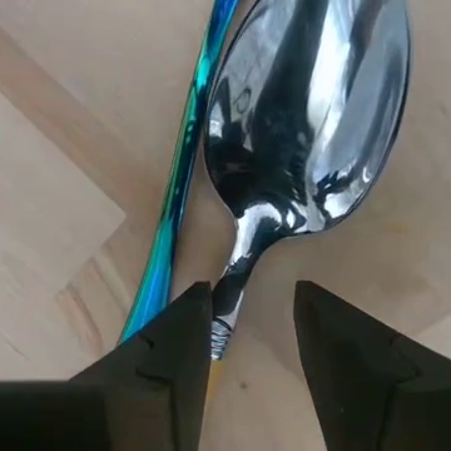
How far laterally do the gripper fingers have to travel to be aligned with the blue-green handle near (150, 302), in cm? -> From here, 3.1 cm to the left.
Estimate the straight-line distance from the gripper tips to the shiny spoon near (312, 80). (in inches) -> Roughly 2.2 in.
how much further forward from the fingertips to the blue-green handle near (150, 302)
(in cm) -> Still 0.8 cm.
